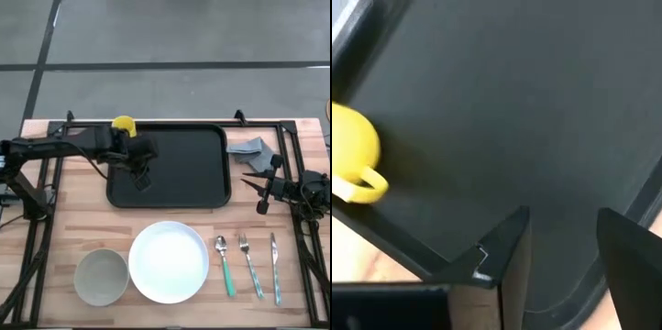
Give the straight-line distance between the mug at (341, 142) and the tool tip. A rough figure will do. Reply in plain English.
Straight-line range from the fingertips to the mug at (341, 142): 234 mm.
